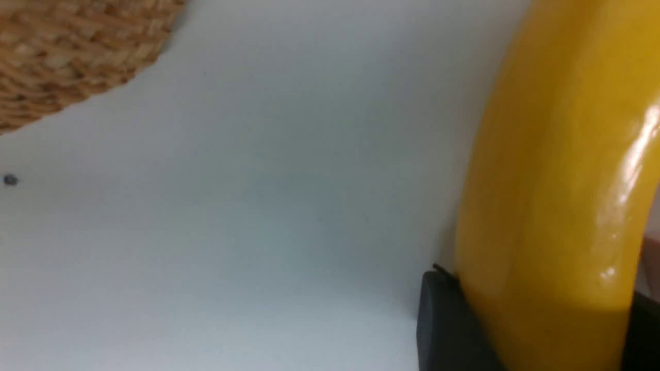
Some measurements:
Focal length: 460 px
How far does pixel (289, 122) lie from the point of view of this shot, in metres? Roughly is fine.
0.12m

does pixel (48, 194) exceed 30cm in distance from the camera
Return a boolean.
False

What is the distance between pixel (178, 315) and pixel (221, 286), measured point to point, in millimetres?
15mm

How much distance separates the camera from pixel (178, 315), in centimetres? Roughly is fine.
13cm

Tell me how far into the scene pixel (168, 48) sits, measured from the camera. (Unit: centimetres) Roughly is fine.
12cm

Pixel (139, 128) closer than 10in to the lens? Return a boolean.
True

